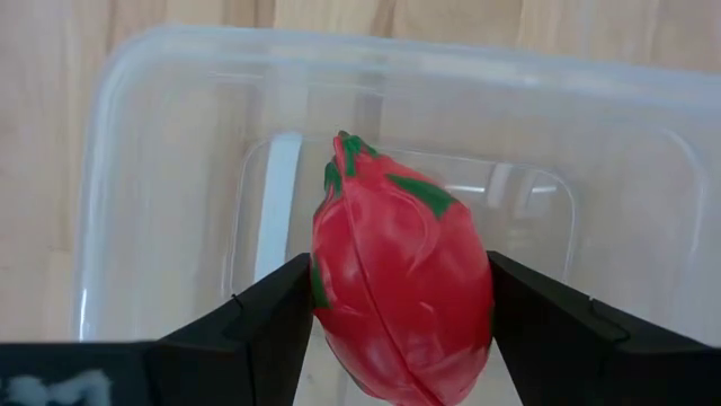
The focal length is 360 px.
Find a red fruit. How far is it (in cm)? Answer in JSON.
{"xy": [401, 271], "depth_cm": 7.7}
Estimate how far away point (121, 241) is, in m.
0.16
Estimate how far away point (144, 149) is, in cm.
15.3
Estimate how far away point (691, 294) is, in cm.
13.1
